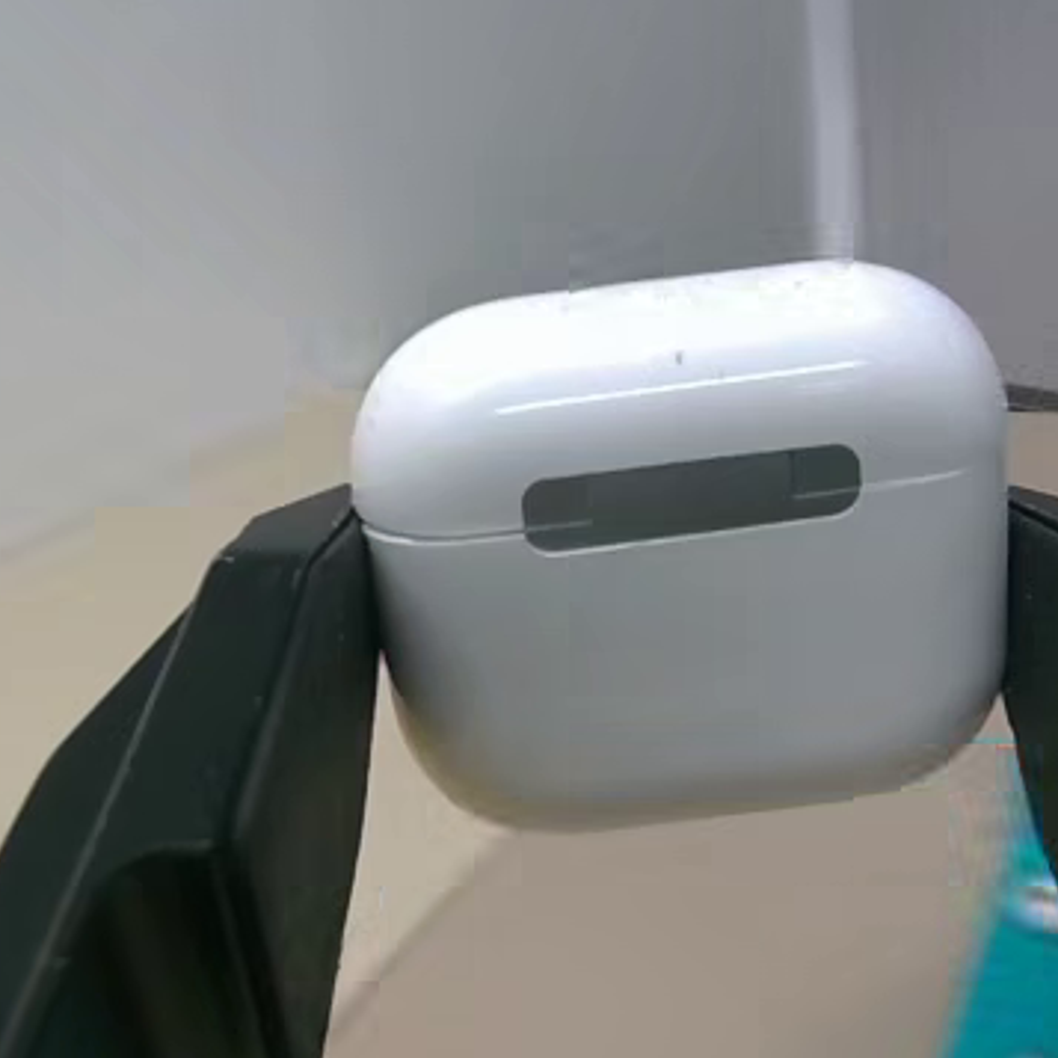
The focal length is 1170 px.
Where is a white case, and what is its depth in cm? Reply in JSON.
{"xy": [683, 520], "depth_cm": 8.4}
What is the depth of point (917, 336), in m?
0.084
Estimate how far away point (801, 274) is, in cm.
8.9
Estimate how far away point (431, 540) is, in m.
0.084
